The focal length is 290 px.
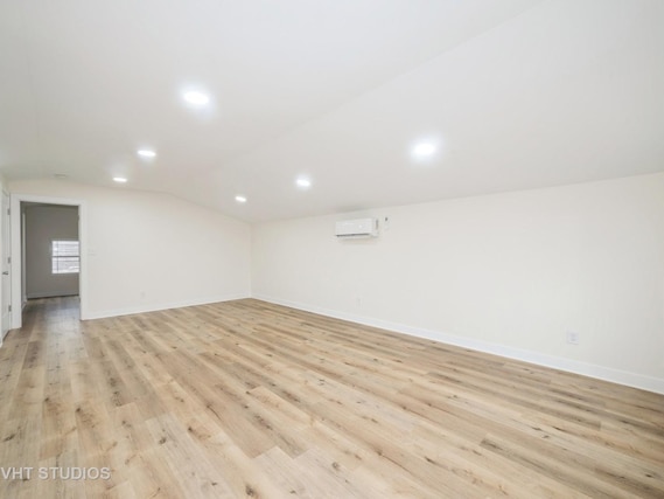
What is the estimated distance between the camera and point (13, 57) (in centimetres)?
144

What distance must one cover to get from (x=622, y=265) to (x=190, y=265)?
6757 mm

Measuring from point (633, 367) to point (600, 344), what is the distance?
27 centimetres

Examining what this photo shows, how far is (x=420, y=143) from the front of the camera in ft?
8.98

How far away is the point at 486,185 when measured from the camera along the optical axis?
10.9ft

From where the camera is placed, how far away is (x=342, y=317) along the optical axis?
16.9 feet

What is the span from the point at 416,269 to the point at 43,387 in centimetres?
430

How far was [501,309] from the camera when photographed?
3.47 metres

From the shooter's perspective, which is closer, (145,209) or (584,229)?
(584,229)

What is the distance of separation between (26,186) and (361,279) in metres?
5.65

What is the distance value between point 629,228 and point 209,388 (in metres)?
4.06

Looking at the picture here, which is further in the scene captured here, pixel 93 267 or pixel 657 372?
pixel 93 267

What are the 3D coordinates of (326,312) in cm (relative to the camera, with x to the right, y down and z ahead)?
(-13, 119, 547)

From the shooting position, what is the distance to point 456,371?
119 inches

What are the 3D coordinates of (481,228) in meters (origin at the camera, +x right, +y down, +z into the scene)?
(1.81, -0.26, 3.61)

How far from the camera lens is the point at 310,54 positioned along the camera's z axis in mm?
1657

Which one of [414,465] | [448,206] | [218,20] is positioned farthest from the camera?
[448,206]

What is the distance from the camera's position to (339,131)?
2.70 m

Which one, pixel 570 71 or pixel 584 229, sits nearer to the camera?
pixel 570 71

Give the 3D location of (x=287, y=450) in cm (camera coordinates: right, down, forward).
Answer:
(-28, 124, 177)

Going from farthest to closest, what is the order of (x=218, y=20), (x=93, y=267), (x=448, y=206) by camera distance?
(x=93, y=267)
(x=448, y=206)
(x=218, y=20)

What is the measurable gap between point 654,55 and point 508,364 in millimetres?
2768

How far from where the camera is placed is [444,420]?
7.04 feet
